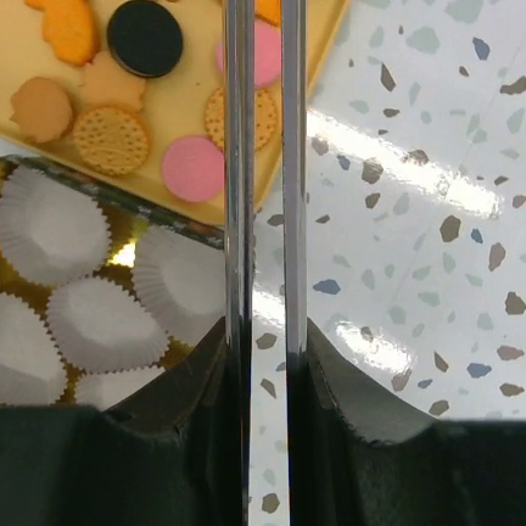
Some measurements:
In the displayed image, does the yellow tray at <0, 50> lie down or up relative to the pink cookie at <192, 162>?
Up.
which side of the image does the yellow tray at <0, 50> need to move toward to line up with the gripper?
Right.
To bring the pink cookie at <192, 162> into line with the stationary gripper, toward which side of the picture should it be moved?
Right.
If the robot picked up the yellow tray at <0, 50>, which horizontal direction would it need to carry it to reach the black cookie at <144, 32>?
Right.
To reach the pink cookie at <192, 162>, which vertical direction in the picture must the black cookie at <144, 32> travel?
Down.
